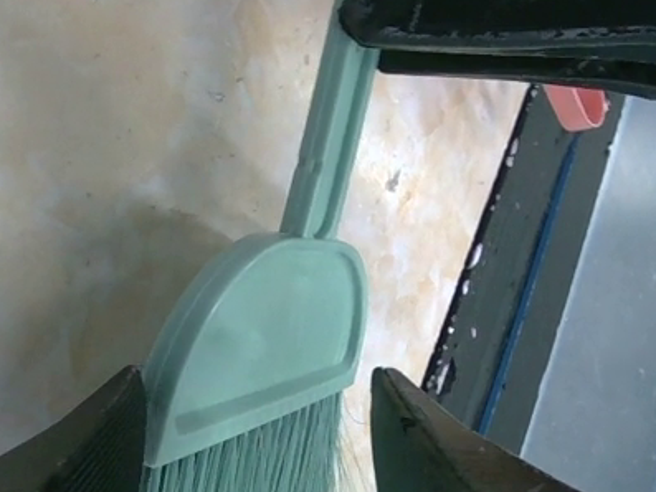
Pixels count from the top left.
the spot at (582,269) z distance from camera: 485 mm
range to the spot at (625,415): 590 mm
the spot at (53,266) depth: 181 mm
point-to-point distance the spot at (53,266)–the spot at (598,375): 445 mm
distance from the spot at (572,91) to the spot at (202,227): 200 mm
